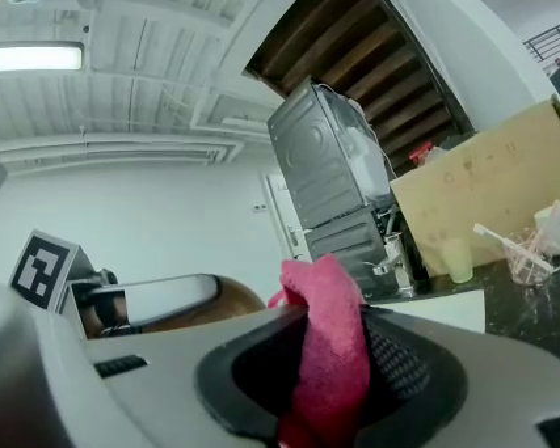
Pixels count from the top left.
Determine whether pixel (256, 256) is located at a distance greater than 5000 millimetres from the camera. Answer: No.
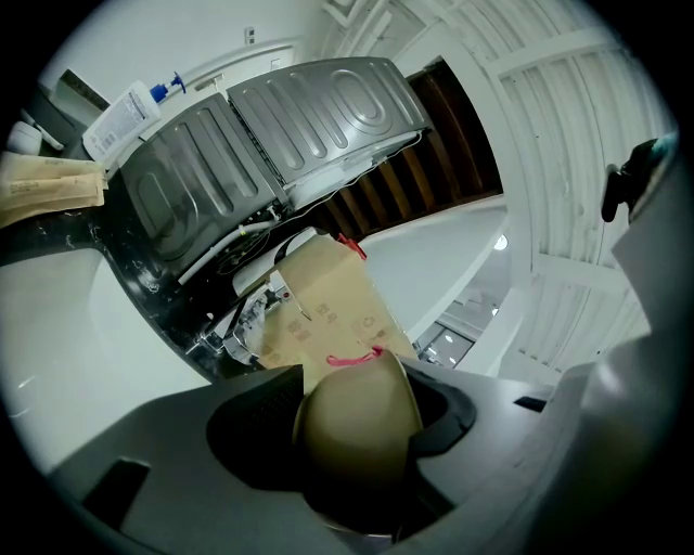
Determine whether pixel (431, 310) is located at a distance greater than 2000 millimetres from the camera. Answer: No.
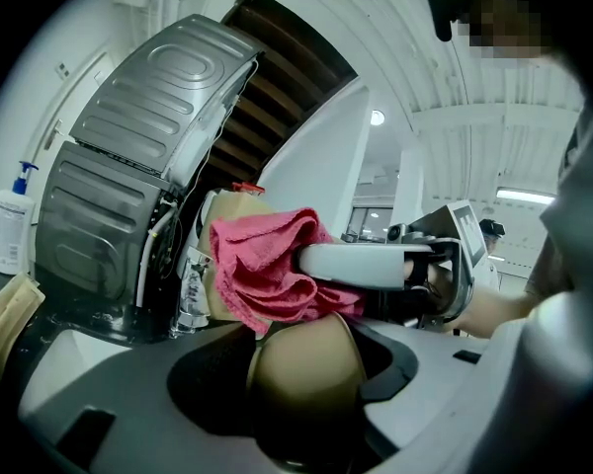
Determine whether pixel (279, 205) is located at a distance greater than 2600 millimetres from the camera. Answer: No.
